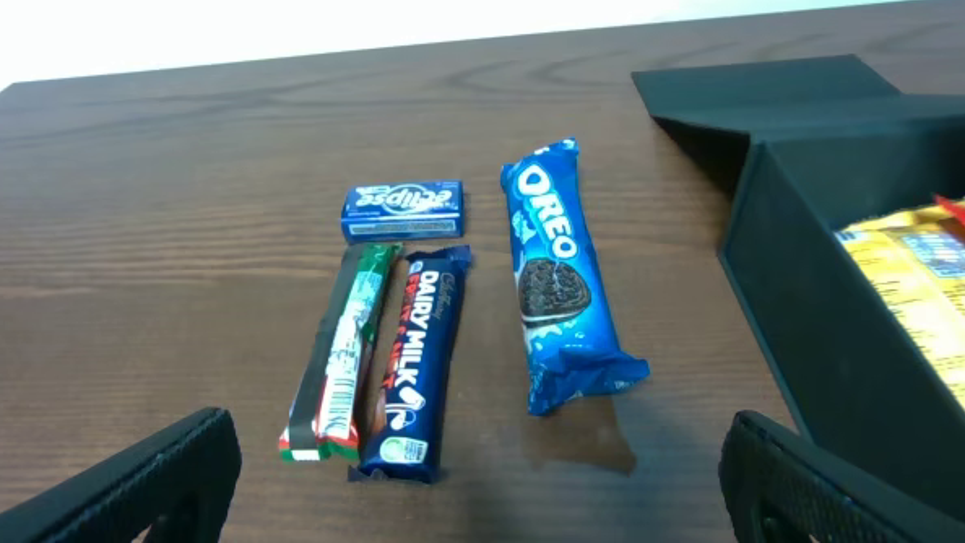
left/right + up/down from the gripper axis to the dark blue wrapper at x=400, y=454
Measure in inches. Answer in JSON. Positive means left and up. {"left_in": 1.2, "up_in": -4.1}
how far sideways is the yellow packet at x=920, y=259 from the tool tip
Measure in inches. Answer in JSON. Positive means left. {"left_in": -8.1}
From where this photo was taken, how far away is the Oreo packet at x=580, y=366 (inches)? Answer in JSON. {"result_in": 9.0}
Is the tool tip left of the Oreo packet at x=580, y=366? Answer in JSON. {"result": true}
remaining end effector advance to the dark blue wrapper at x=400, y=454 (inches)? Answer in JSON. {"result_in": 3.6}
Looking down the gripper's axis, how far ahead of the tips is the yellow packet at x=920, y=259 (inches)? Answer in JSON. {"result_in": 5.7}
